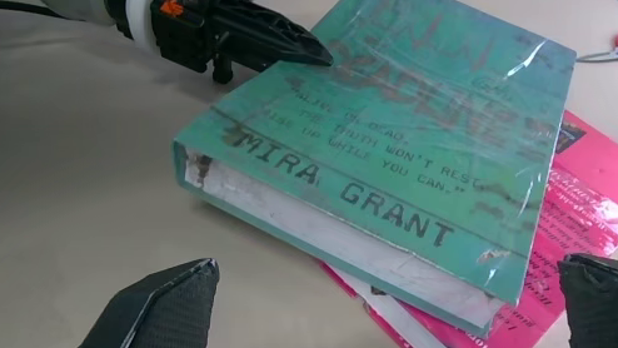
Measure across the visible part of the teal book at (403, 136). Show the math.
Real size ≈ 16.0 cm
Edges: (264, 73), (541, 200)
Apparent size = √((541 − 264)² + (200 − 73)²) = 305 px
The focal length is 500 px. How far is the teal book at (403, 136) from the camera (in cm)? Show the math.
Distance = focal length × real size / apparent size = 500 × 16.0 / 305 = 26.2 cm
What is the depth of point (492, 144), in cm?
26.5
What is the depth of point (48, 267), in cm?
22.0
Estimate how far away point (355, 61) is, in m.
0.29
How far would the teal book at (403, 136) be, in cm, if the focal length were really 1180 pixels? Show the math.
Distance = focal length × real size / apparent size = 1180 × 16.0 / 305 = 61.9 cm
